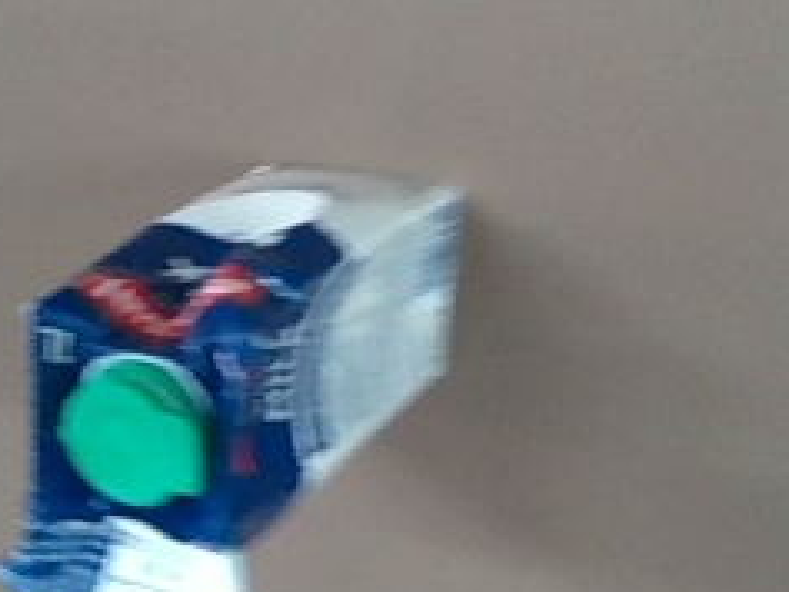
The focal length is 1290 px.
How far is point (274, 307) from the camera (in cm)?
30.7
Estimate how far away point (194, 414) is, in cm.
28.0
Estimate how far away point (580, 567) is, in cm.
47.1
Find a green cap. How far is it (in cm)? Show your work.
Position in the image: (128, 424)
Edges: (131, 360), (131, 503)
Size in the image = 503 - 360 = 143 px
True size ≈ 3.3 cm
Depth = focal length × true size / size in the image = 1290 × 3.3 / 143 = 29.8 cm
